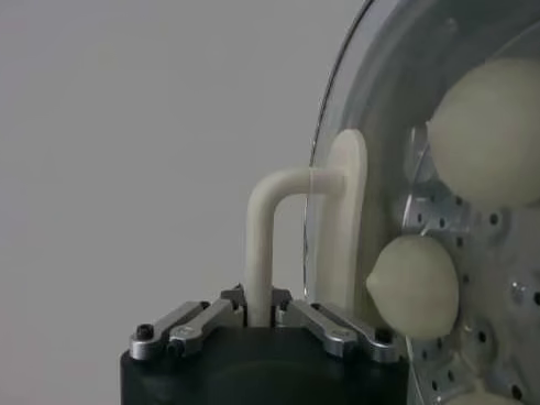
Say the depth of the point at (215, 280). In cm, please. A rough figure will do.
51 cm
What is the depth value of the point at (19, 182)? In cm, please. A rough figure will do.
47 cm
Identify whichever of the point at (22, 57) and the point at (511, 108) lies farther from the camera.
the point at (22, 57)
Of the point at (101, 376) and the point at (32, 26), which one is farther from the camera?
the point at (101, 376)
